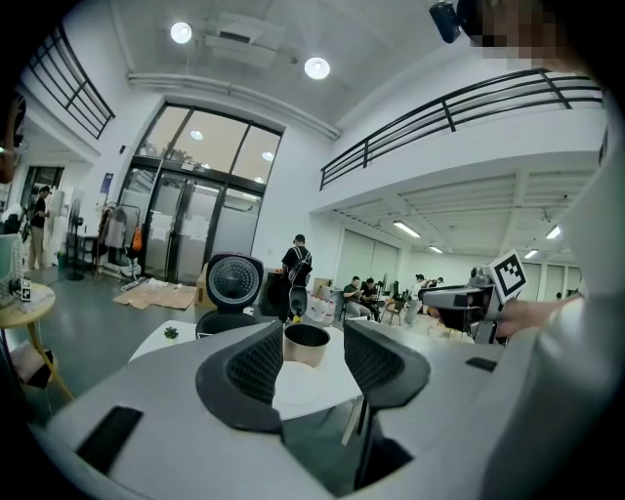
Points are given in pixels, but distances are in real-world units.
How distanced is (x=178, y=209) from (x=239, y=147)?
6.703ft

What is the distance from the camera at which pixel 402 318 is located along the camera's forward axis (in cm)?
385.9

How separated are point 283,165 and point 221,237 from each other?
2.283 metres

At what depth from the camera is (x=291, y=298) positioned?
2.116 meters

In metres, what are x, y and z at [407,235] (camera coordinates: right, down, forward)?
(3.450, -0.495, 4.852)

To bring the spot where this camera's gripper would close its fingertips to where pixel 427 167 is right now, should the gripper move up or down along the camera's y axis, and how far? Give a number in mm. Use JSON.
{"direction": "up", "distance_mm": 969}

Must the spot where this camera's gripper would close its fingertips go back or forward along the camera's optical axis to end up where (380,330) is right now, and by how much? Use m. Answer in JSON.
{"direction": "back", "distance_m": 0.039}

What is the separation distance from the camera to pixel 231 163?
295.2 centimetres

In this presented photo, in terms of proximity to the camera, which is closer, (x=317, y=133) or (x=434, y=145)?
(x=434, y=145)

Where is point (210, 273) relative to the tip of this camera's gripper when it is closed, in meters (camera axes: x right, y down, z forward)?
(-0.462, 0.056, 0.461)

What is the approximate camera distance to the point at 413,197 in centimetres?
224.5

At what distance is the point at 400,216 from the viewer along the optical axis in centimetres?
319.0

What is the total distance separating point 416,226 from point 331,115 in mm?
3726

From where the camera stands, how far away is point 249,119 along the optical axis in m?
2.966

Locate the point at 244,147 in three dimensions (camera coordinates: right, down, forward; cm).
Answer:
(-171.6, -253.9, 306.4)

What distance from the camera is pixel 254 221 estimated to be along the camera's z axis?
10.896 feet

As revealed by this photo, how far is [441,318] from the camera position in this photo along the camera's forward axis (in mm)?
205

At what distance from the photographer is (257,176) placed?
3274 mm

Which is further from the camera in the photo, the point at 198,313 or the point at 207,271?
the point at 198,313

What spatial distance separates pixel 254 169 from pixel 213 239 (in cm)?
194.1

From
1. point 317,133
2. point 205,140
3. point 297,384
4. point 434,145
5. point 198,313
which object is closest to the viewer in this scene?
point 297,384

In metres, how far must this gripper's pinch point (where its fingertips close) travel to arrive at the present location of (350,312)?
3.580

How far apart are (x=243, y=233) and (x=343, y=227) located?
2.696m

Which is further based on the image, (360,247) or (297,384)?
(360,247)

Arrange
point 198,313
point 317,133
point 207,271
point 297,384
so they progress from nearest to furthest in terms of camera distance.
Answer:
point 297,384, point 207,271, point 198,313, point 317,133

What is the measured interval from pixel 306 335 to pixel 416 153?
2.222 meters

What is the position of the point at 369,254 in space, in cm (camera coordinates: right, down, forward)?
(196.9, 17.8, 497.2)
